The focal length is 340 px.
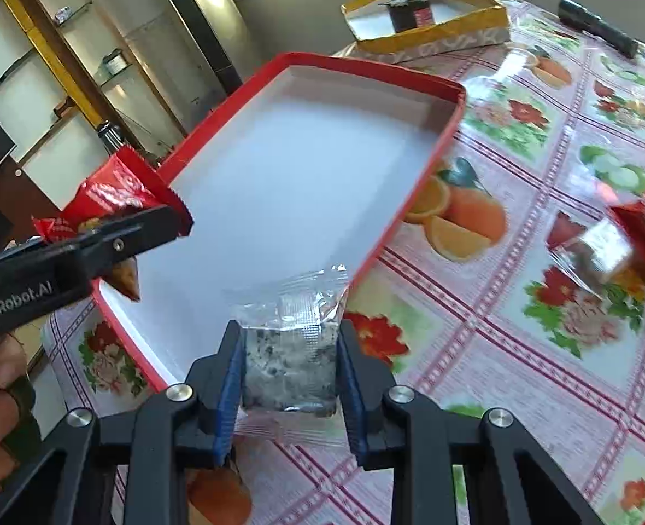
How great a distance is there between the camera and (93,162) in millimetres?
1602

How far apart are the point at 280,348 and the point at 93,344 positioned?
0.719 ft

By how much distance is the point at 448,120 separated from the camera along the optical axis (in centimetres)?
23.1

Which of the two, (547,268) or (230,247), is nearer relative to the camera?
(547,268)

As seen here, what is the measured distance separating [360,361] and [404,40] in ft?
1.085

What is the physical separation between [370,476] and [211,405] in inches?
4.77

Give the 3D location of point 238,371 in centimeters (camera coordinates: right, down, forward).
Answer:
(-2.5, 3.4, 9.7)

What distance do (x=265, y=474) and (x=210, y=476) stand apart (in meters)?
0.037

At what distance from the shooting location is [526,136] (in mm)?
234

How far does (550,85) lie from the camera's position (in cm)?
25.6

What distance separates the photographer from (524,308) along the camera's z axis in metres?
0.174

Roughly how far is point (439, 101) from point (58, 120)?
6.650 ft

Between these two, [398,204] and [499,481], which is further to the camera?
[398,204]

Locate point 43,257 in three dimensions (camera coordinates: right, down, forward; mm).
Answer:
(-91, -1, 82)

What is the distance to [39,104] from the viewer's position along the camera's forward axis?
121.5cm

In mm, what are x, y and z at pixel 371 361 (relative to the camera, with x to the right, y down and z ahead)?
(15, 29, 96)

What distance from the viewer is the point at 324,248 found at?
21.5 cm

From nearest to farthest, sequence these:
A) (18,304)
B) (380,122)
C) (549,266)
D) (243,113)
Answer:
(18,304)
(549,266)
(380,122)
(243,113)

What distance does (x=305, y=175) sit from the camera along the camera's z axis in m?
0.249

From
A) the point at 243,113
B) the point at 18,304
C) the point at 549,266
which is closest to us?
the point at 18,304

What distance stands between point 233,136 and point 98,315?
0.677 feet

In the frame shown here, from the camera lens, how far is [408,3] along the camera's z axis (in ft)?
0.989

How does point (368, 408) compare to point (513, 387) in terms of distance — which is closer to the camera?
point (368, 408)
